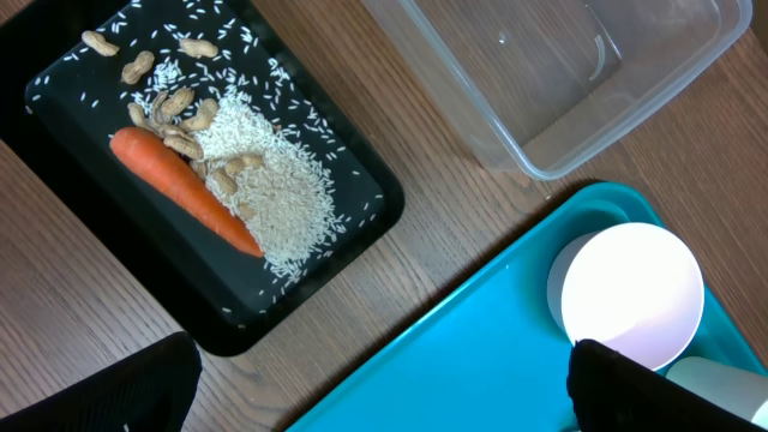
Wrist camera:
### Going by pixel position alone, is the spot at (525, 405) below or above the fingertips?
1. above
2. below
2.

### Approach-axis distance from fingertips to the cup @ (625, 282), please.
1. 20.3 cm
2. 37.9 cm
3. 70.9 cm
1.

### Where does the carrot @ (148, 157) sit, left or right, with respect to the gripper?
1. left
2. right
1.

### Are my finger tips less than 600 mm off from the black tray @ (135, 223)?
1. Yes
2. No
1.

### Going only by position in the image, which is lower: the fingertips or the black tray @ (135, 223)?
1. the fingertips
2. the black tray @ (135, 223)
1.

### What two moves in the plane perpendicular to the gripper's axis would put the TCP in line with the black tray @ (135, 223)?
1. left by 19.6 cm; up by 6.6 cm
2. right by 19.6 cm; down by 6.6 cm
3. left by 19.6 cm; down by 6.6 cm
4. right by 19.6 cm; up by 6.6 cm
3.

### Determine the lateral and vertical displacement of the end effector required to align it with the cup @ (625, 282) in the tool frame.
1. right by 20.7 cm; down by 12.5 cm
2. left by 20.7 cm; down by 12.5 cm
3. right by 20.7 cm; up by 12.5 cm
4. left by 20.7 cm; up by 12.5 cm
1.

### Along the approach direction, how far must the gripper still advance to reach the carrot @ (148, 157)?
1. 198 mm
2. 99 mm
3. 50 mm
1.

